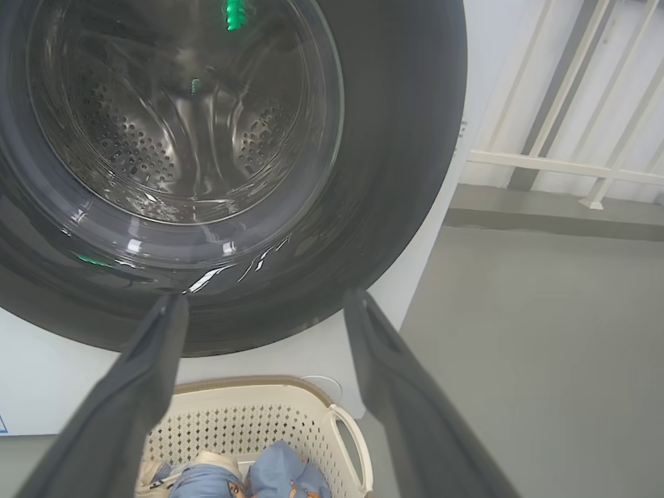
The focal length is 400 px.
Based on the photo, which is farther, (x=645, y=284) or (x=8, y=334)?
(x=645, y=284)

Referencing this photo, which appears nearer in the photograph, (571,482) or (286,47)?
(286,47)

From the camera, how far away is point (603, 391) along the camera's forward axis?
83.9 centimetres

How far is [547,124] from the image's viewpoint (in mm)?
1348

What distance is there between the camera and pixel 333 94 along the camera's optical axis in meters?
0.336

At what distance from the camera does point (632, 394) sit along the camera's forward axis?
848 mm

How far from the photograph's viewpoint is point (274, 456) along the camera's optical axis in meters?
0.449

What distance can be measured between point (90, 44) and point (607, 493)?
0.886 metres

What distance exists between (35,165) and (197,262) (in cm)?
17.6

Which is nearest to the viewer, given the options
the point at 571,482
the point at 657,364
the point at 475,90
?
the point at 475,90

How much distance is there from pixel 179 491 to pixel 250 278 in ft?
0.780

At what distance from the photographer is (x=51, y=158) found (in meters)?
0.330

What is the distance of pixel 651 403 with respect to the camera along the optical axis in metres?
0.834

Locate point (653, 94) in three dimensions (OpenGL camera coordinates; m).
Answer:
(0.976, 0.470, -1.284)

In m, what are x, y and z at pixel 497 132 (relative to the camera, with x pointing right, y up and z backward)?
(0.537, 0.382, -1.359)

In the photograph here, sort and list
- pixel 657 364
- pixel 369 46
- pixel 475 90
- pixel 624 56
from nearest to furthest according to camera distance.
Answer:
pixel 369 46
pixel 475 90
pixel 657 364
pixel 624 56

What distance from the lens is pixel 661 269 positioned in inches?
54.40

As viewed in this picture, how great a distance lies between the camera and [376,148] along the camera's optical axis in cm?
34.7

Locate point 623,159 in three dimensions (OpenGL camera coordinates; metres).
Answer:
(0.971, 0.303, -1.430)

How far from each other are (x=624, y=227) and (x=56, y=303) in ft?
5.497

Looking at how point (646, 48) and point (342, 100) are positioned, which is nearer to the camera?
point (342, 100)

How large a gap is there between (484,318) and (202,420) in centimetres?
68.2

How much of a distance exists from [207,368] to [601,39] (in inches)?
53.36
